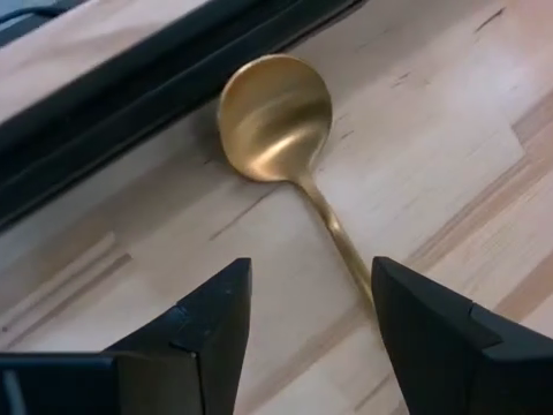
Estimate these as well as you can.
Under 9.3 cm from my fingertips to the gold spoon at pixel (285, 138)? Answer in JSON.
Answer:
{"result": true}
